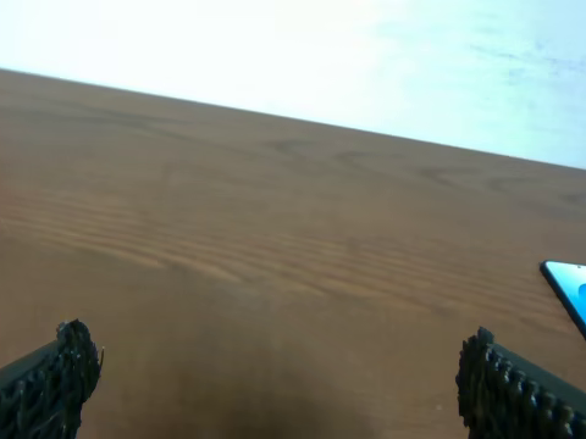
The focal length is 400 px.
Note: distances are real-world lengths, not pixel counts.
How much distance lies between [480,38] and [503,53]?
0.04 meters

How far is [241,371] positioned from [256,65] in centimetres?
44.7

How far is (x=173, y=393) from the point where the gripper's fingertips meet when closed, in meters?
0.18

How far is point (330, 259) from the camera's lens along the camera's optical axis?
0.37 metres

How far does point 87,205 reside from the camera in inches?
14.60

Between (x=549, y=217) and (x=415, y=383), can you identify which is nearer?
(x=415, y=383)

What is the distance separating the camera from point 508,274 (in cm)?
39.2

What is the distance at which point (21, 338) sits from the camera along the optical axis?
254 millimetres

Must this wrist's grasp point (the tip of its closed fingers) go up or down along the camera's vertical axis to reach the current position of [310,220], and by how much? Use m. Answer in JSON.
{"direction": "up", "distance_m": 0.033}

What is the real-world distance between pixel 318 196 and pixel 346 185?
0.05 m

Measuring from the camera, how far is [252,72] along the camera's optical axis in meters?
0.58

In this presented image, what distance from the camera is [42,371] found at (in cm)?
7.8

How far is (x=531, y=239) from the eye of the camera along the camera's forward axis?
44.9 centimetres

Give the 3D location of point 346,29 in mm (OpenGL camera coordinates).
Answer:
(71, 256, -536)

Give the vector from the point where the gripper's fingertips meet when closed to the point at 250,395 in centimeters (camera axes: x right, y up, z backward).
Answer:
(-2.3, -7.9, -15.6)

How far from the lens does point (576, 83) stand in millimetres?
558

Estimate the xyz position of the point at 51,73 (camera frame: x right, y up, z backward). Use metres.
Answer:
(-0.374, 0.226, -0.597)

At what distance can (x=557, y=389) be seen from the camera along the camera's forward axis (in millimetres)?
71

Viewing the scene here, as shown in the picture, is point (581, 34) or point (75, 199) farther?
point (581, 34)

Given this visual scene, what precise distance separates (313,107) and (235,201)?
25.8cm

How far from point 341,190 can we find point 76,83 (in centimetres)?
44.5

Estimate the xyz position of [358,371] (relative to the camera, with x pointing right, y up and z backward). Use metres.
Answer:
(0.045, -0.106, -0.279)

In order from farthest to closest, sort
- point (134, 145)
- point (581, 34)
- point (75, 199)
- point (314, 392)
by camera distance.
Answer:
point (581, 34) → point (134, 145) → point (75, 199) → point (314, 392)

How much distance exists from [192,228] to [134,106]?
0.943 ft

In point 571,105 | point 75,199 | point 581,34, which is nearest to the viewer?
point 75,199

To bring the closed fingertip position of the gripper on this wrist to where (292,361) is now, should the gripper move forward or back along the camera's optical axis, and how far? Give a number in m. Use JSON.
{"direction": "forward", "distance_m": 0.181}

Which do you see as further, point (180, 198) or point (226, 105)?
point (226, 105)
